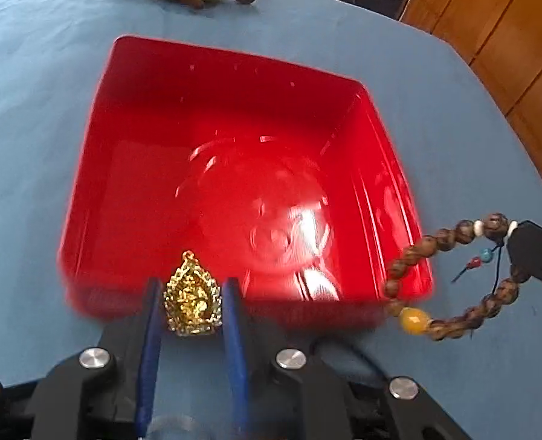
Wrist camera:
the surface at x=21, y=167 camera range:
0.251 m
nearest to cam (the surface at x=94, y=89|the surface at x=450, y=123):
The surface at x=94, y=89
proximity winner the surface at x=120, y=135 vs the surface at x=446, y=270:
The surface at x=120, y=135
sensor-to-surface at x=5, y=214 distance:
0.227 m
